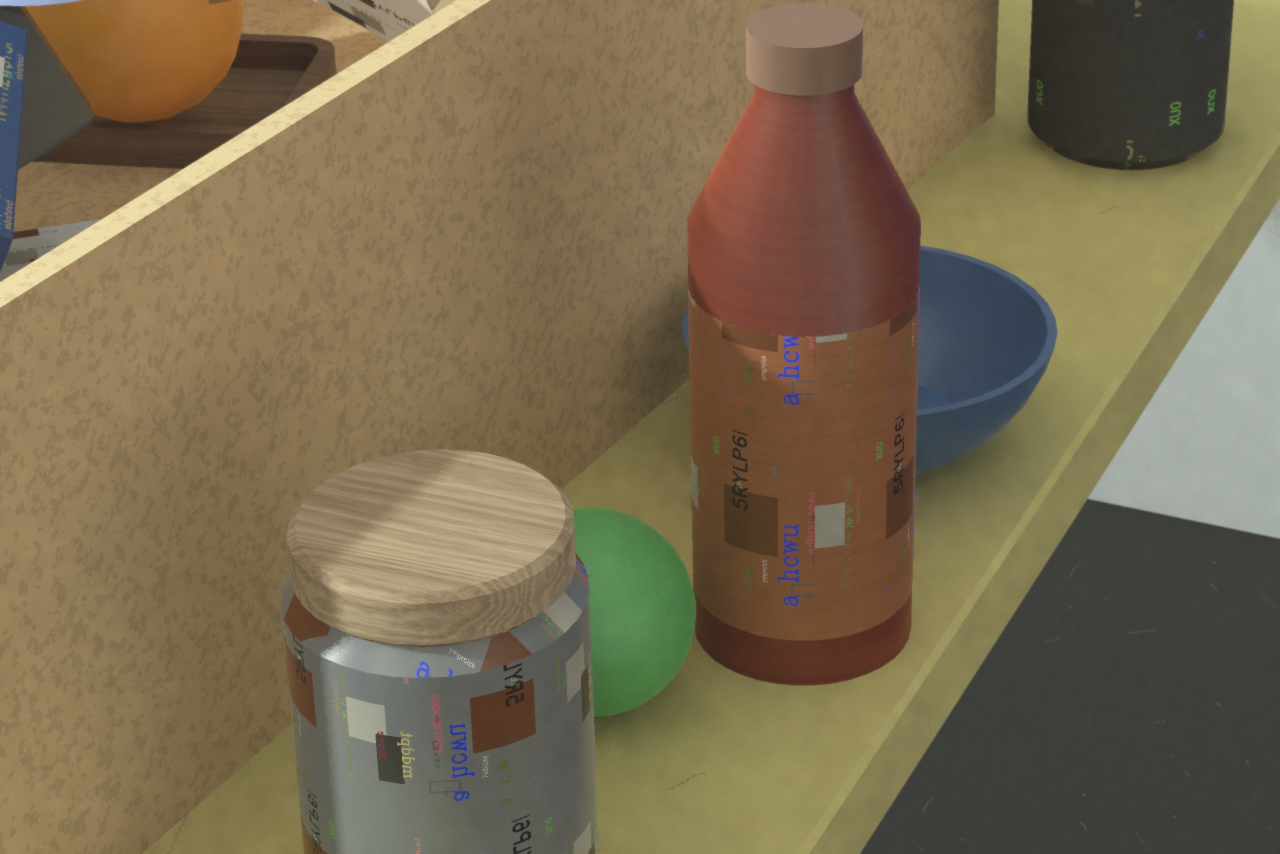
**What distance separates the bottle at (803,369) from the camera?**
The bottle at (803,369) sits 32.3 inches from the camera.

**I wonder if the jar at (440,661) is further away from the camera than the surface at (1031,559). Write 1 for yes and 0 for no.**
0

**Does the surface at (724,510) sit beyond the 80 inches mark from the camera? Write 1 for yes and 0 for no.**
0

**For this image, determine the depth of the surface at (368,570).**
Along the camera's viewing axis, the surface at (368,570) is 27.9 inches out.

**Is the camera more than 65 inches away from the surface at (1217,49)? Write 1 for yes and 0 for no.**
0

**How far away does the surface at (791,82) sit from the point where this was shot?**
Relative to the camera, the surface at (791,82) sits at a depth of 31.5 inches.

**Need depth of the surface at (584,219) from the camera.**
From the lens, the surface at (584,219) is about 36.9 inches away.

